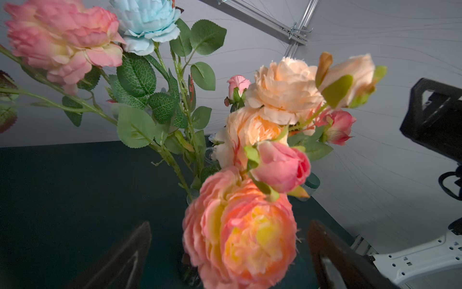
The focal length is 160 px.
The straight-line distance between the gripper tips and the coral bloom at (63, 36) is 168 millimeters.
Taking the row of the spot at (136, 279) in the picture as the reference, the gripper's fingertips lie above it.
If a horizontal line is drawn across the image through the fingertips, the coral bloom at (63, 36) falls above it.
